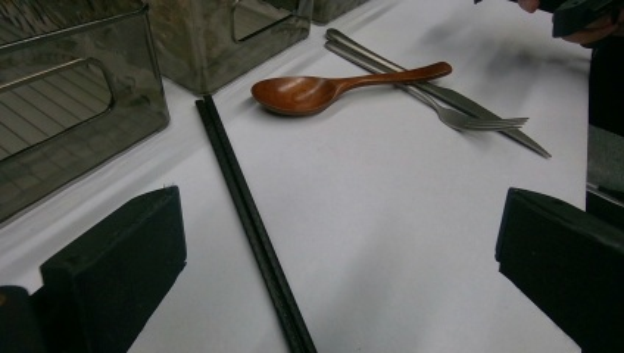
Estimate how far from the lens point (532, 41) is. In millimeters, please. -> Looks like 387 millimeters.
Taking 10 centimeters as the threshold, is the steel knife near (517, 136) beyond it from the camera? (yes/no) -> yes
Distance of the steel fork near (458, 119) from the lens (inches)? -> Its depth is about 10 inches.
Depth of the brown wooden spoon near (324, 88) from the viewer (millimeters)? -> 243 millimeters from the camera.
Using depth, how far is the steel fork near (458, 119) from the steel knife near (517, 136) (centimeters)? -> Estimated: 5 centimeters.
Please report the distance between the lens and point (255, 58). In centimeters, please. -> Looks like 27 centimeters.
